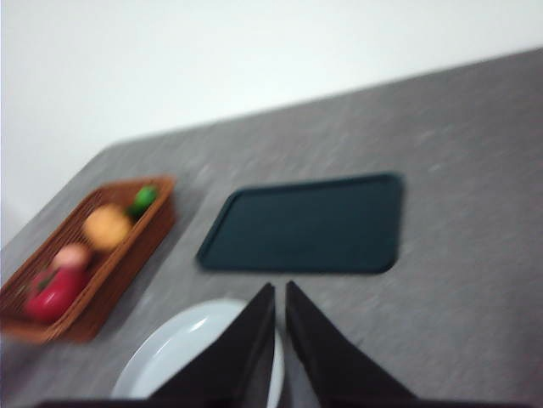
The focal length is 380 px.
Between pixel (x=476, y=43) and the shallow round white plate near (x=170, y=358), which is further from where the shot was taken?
pixel (x=476, y=43)
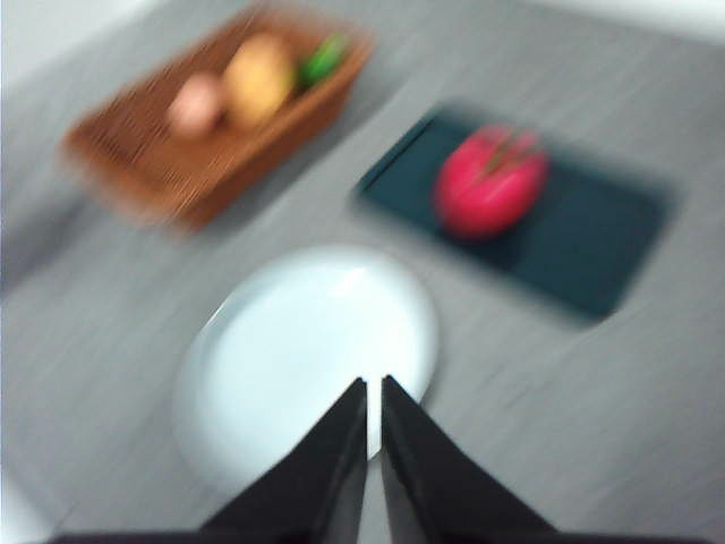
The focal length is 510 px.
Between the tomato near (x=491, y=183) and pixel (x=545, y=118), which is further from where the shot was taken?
pixel (x=545, y=118)
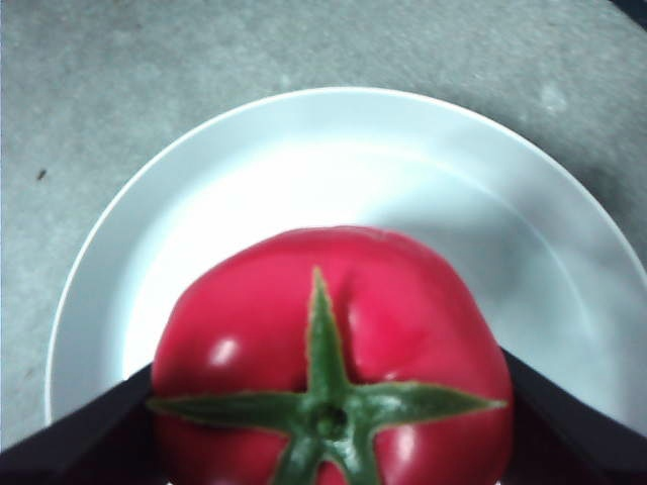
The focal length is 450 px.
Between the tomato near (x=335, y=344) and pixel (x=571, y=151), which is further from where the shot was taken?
pixel (x=571, y=151)
